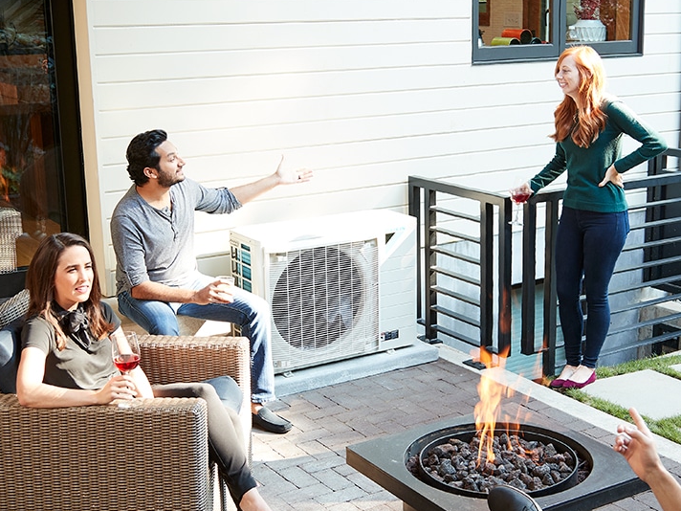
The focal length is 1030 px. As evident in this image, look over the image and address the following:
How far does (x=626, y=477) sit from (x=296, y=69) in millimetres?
3057

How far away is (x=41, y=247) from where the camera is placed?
3223 mm

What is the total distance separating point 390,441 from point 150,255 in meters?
1.62

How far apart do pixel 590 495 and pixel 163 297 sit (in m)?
2.06

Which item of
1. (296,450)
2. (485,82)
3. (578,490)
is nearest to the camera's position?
(578,490)

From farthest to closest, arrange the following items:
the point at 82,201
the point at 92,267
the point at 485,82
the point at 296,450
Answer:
the point at 485,82, the point at 82,201, the point at 296,450, the point at 92,267

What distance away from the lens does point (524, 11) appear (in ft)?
19.5

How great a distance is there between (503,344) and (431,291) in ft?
1.87

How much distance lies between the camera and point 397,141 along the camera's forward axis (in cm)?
559

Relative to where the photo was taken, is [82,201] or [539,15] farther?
[539,15]

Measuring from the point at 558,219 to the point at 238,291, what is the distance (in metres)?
1.96

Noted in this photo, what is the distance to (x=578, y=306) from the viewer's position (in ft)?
15.6

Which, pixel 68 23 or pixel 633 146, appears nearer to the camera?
pixel 68 23

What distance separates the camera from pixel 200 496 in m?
3.01

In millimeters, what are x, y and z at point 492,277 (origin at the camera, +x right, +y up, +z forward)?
(743, -105, 5033)

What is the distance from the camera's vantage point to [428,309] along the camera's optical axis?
5514 mm

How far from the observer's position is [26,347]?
120 inches

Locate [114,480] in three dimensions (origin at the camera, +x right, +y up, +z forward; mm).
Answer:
(-653, -651, 3015)

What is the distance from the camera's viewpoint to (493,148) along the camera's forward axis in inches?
233

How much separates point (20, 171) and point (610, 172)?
2.64 metres

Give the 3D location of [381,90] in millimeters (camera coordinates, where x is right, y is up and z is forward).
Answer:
(216, 872, 5473)

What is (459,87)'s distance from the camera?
5.72m
